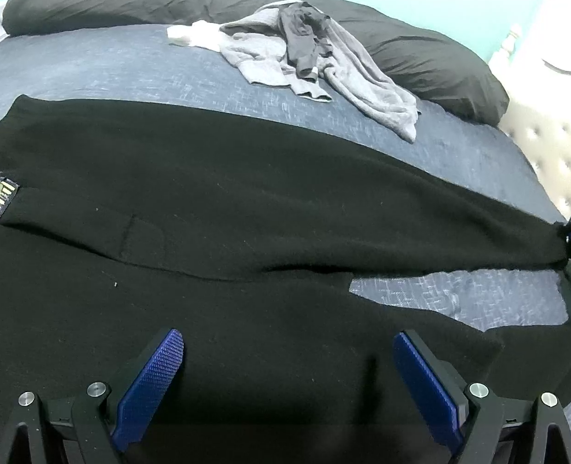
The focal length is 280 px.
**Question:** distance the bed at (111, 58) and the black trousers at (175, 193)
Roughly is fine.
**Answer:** ~41 centimeters

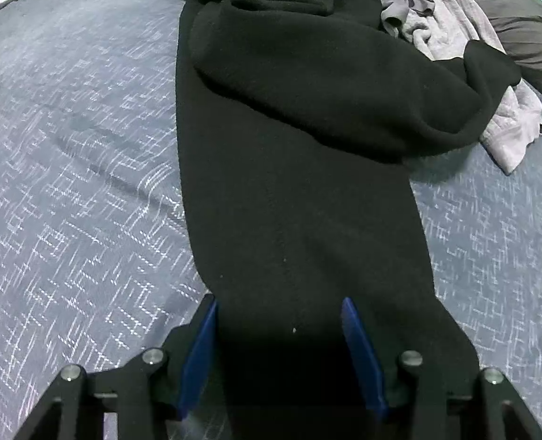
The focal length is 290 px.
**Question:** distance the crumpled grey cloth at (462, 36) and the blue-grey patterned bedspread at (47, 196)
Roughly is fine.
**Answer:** ~57 centimeters

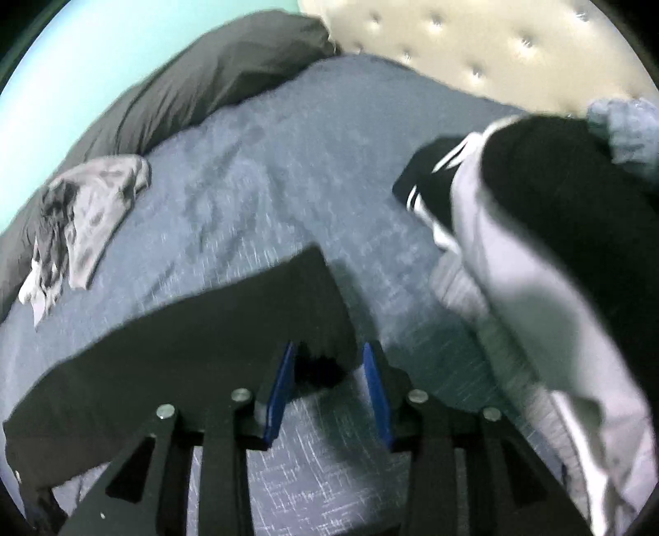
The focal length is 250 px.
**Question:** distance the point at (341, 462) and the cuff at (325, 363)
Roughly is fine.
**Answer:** ~6 centimeters

